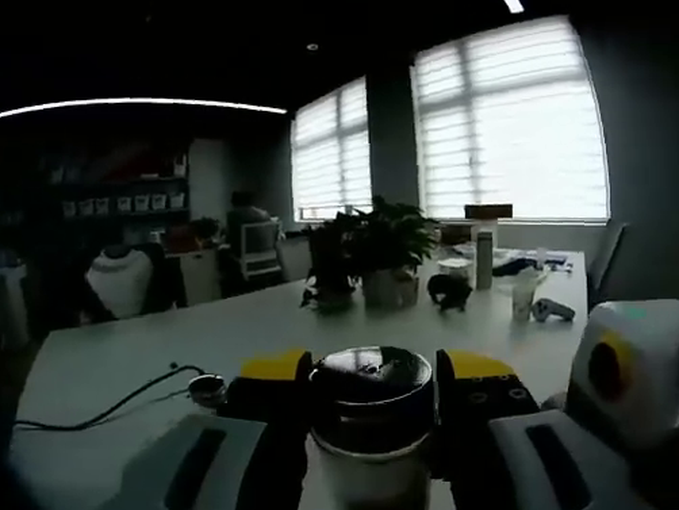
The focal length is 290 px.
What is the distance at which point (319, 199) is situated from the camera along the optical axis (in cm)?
386.9

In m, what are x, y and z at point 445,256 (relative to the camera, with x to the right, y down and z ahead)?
(0.615, 0.014, 1.579)

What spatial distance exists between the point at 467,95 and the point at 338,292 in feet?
6.942

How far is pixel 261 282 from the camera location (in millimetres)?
2763

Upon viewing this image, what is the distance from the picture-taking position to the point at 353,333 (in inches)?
29.65

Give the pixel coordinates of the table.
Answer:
(112,357)

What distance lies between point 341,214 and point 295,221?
353.0 cm

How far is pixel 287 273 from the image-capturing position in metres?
1.782

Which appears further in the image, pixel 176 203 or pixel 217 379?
pixel 176 203

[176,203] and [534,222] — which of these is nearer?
[534,222]

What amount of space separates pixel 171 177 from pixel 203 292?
8.694 feet

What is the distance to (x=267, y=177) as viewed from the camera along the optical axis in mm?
4922

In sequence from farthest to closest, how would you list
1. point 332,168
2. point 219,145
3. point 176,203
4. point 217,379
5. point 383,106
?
point 219,145 → point 176,203 → point 332,168 → point 383,106 → point 217,379

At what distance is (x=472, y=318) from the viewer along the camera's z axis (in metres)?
0.744

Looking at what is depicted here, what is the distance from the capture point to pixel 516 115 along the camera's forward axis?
1.751m

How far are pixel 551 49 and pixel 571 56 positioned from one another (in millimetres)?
186

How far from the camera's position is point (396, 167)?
2728 millimetres

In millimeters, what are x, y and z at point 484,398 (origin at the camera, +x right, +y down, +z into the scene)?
(39, 42, 66)
